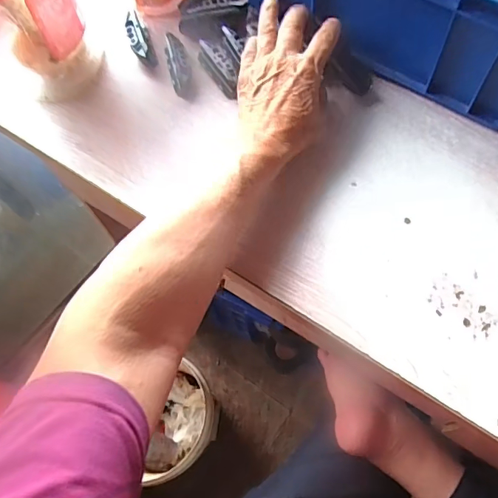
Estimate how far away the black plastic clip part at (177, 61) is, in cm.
47.3
